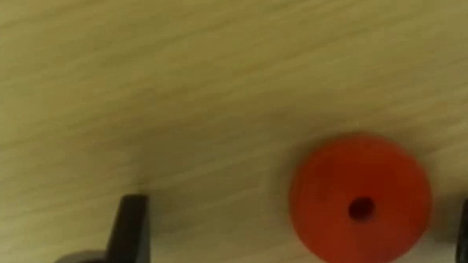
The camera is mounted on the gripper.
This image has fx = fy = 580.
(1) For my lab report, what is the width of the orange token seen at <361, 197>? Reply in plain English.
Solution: Something like 1.4 in.
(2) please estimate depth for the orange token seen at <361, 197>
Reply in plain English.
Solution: The camera is 6.0 in from the orange token seen at <361, 197>.
